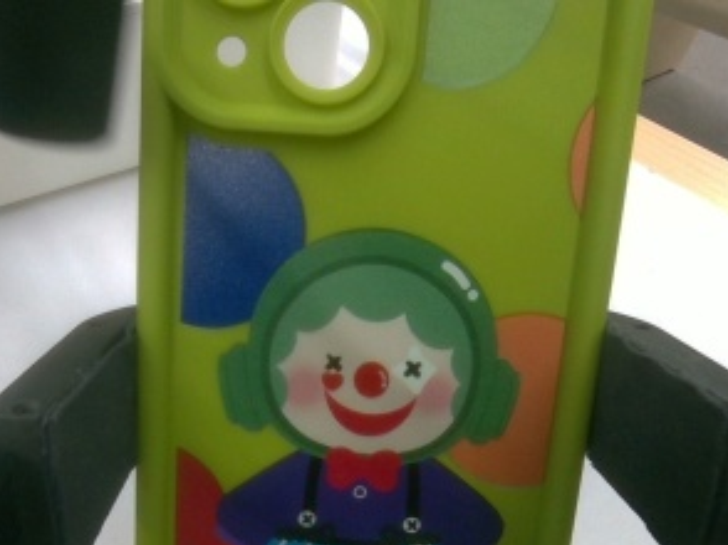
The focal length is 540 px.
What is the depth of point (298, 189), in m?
0.081
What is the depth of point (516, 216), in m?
0.082
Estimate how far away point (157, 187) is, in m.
0.080
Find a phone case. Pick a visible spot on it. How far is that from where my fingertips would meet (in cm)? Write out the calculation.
Where the fingertips would meet: at (353, 328), depth ≈ 11.2 cm
Phone case: at (387, 139), depth ≈ 8.0 cm
Forward = object depth - fingertip depth = 8.0 - 11.2 = -3.2 cm
Right of the fingertips ≈ 0.2 cm
Down from the fingertips ≈ -3.0 cm
Total distance = √(forward² + right² + down²) = √((-3.2)² + 0.2² + (-3.0)²) = 4.4 cm
